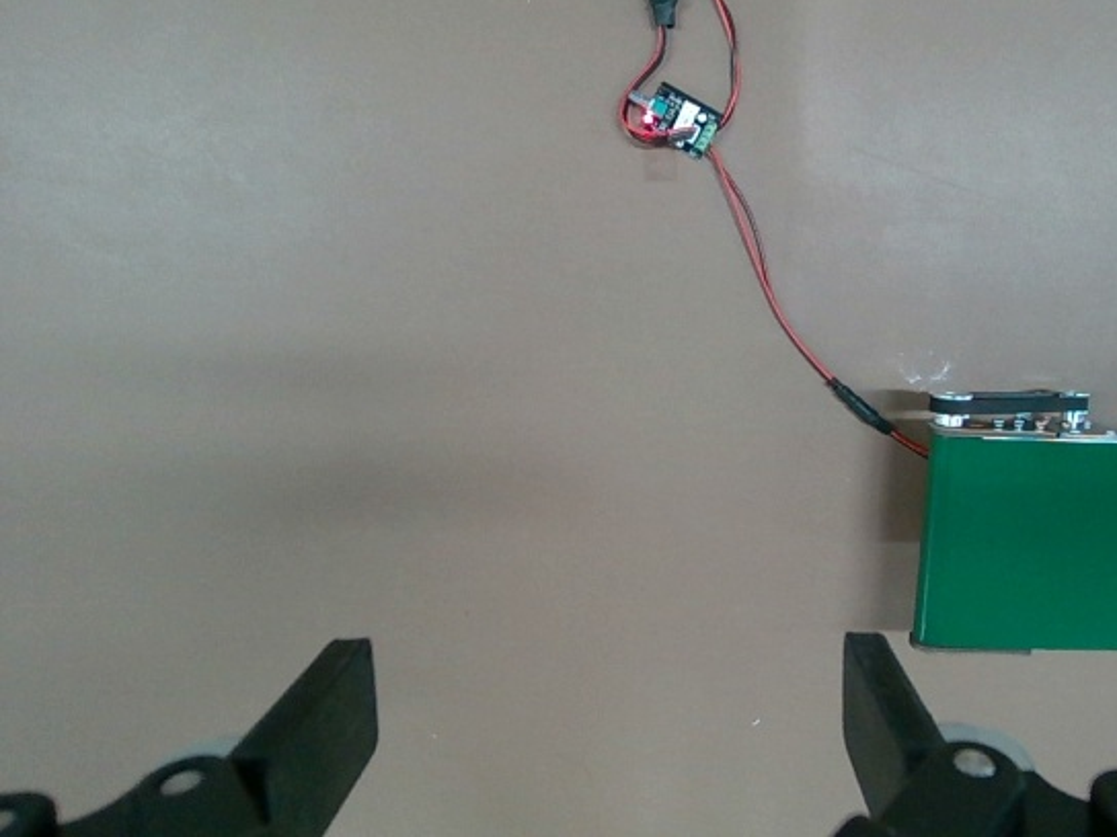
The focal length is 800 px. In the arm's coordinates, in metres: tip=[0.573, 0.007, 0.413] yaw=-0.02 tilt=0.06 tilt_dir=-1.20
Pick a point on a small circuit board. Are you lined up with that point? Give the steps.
Small circuit board: pixel (686, 117)
Going straight down, the gripper lands at: (636, 356)
Error right in the picture ≈ 0.038 m
Error up in the picture ≈ 0.168 m
Picture right, in the arm's axes = (cos(yaw), sin(yaw)) = (cos(-0.02), sin(-0.02)) = (1.000, -0.020)
Picture up, in the arm's axes = (-sin(yaw), cos(yaw)) = (0.020, 1.000)
Move = error right * picture right + error up * picture up = 0.038 * (1.000, -0.020) + 0.168 * (0.020, 1.000) = (0.041, 0.167) m
New position = tip + move = (0.573, 0.007) + (0.041, 0.167) = (0.614, 0.174) m
Distance to move = sqrt(0.041^2 + 0.167^2) = 0.172 m
Lined up (within 0.02 m)? 0.172 >= 0.02, so no
